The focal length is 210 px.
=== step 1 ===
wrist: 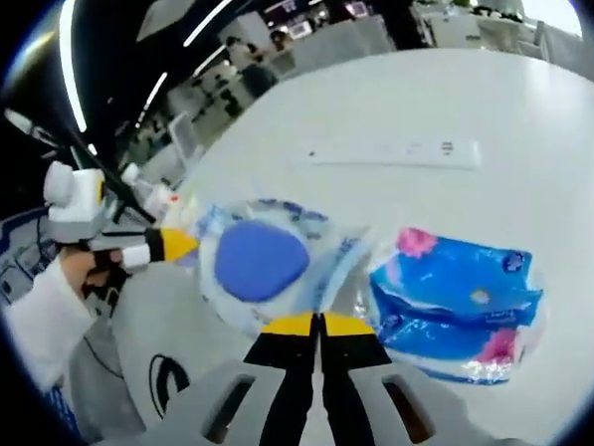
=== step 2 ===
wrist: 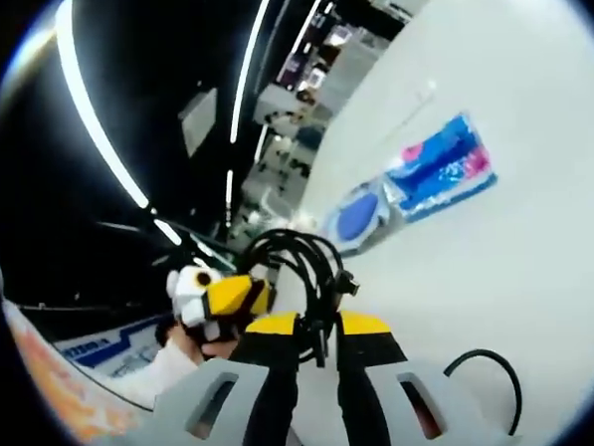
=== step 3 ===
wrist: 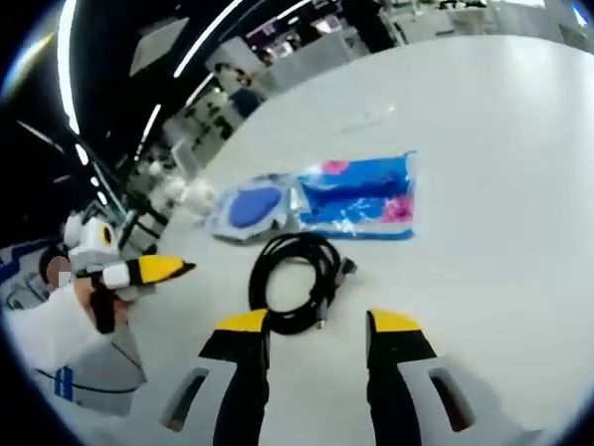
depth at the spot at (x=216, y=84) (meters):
3.573
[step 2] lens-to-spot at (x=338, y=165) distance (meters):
0.604
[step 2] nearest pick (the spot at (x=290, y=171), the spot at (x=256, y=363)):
spot at (x=256, y=363)
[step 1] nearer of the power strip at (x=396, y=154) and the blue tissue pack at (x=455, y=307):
blue tissue pack
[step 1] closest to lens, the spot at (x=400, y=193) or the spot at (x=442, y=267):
spot at (x=442, y=267)
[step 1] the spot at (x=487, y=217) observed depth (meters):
0.130
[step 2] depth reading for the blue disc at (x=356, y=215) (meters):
0.341
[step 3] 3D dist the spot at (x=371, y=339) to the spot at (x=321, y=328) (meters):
0.078
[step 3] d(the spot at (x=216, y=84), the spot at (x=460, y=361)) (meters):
4.983
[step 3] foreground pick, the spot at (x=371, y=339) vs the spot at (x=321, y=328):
spot at (x=371, y=339)
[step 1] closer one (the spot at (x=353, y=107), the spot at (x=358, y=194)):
spot at (x=358, y=194)
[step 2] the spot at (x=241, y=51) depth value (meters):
2.764
